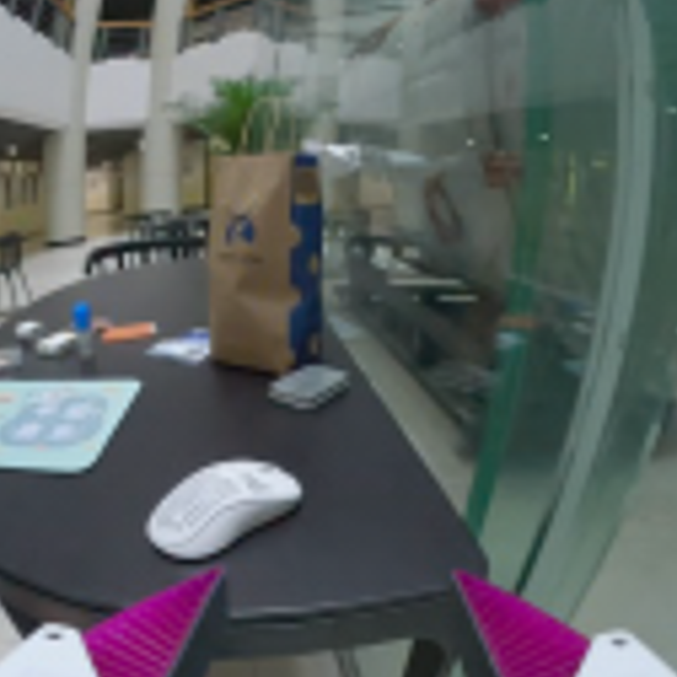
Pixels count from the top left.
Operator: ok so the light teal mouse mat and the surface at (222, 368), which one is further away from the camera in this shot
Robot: the surface at (222, 368)
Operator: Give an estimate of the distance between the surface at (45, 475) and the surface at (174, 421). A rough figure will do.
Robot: 16 centimeters
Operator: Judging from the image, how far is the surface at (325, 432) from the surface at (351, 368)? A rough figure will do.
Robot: 19 centimeters
